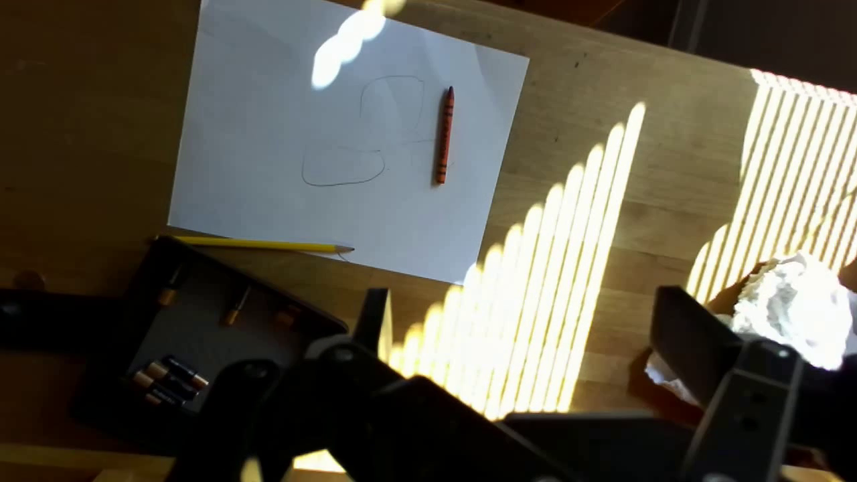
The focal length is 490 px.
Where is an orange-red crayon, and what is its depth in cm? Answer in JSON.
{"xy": [445, 138], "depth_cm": 44.8}
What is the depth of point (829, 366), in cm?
52.4
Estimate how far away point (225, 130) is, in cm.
42.4
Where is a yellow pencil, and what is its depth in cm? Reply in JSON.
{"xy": [268, 244], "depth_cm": 44.1}
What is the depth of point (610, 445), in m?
0.088
